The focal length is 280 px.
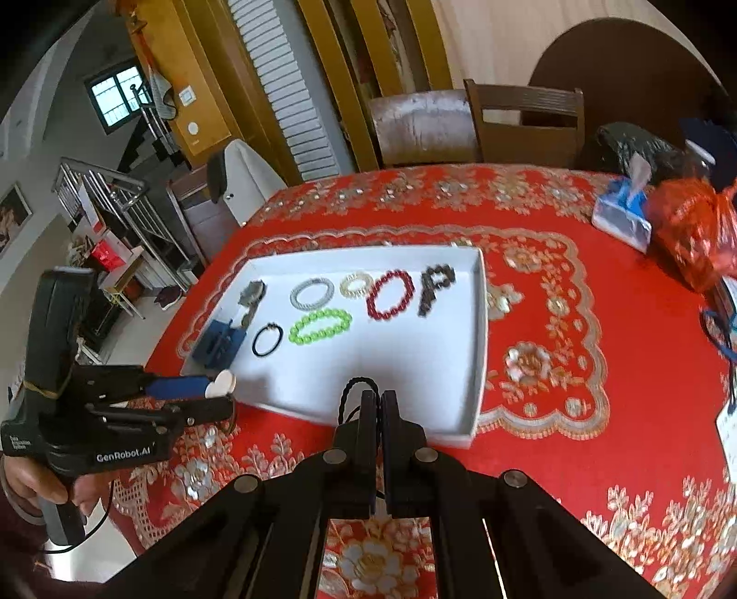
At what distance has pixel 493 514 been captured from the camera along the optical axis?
0.206 feet

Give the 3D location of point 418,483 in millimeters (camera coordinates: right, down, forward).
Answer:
(13, 45, 73)

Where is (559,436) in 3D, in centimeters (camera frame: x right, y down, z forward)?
(15.7, 9.1, 18.7)

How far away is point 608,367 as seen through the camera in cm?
20.4

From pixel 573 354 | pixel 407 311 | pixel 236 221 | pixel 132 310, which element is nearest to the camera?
pixel 573 354

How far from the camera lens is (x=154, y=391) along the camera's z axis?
0.167m

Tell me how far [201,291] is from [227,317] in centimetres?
15.4

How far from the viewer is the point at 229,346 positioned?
0.329 m

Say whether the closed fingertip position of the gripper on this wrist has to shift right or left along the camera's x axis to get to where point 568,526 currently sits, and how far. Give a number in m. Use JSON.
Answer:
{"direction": "right", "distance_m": 0.047}

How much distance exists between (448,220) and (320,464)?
1.310ft

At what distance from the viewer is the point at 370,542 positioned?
6.97 inches

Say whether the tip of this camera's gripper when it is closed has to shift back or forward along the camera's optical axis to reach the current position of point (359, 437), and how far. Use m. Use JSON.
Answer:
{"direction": "back", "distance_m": 0.038}

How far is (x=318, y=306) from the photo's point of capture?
0.341 meters

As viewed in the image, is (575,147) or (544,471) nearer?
(544,471)

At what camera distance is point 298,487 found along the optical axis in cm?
6.6

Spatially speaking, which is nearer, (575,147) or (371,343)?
(371,343)

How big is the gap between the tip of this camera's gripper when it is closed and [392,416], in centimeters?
2.8

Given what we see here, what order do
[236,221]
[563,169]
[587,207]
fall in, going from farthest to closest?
[236,221], [563,169], [587,207]

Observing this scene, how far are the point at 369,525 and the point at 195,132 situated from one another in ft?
4.765

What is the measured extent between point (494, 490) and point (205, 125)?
1.404 meters

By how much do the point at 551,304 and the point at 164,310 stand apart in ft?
8.732

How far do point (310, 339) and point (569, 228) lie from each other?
0.393 m

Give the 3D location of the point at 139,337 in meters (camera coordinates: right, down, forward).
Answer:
(-2.059, 0.093, 1.908)

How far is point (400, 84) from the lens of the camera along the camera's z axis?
2.325 ft

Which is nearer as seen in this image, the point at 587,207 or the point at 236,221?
the point at 587,207

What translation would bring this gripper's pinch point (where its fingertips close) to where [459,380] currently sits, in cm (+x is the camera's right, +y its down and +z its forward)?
(7.7, 1.2, 11.4)

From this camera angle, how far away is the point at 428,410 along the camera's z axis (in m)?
0.234
